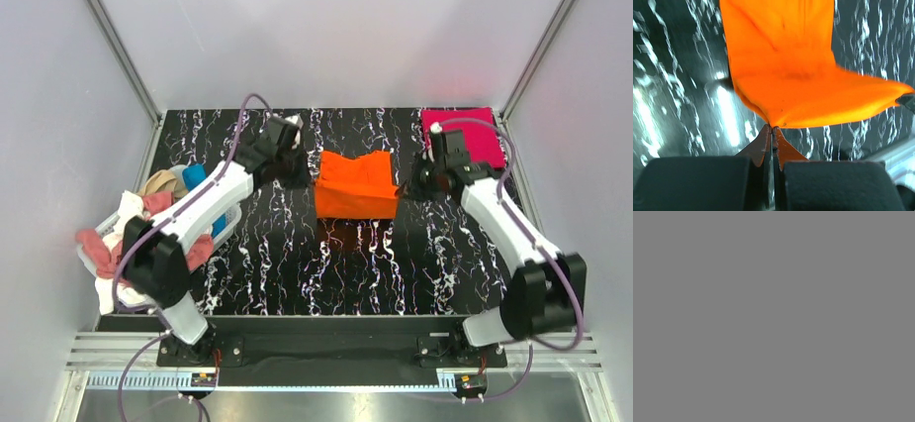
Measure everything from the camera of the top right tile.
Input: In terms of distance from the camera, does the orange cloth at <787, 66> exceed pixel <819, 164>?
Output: Yes
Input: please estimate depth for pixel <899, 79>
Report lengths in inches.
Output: Roughly 19.5 in
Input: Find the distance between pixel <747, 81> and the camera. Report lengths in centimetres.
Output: Roughly 26.8 cm
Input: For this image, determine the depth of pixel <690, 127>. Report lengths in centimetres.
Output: Roughly 27.6 cm
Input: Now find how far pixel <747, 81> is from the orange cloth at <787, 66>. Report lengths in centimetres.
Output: Roughly 7.7 cm
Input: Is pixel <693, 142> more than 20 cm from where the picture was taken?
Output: Yes
